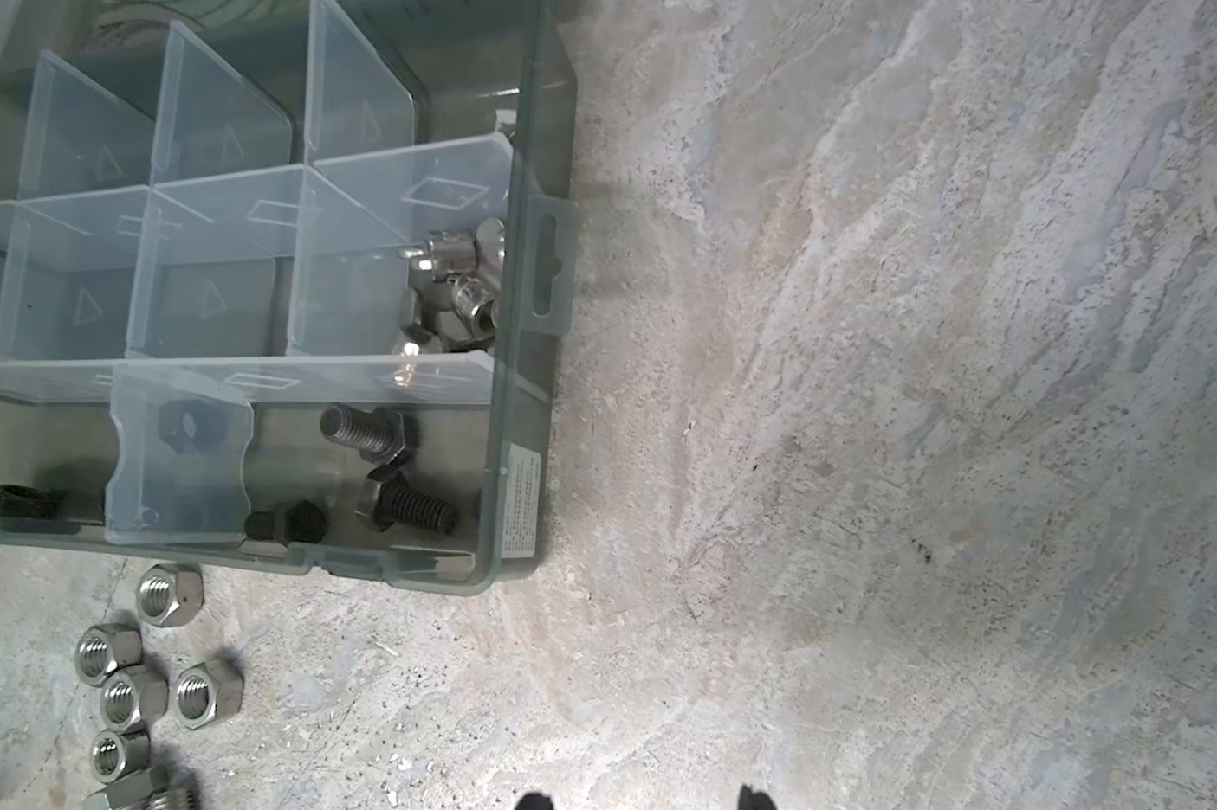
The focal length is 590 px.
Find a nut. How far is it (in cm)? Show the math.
Location: (169, 591)
Edges: (136, 595), (203, 595)
Size in the image = 203 − 136 = 67 px
Actual size ≈ 3.0 cm
Distance from the camera = focal length × actual size / size in the image = 590 × 3.0 / 67 = 26.4 cm
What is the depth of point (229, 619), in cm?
26.0
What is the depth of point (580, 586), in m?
0.218
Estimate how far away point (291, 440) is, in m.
0.258
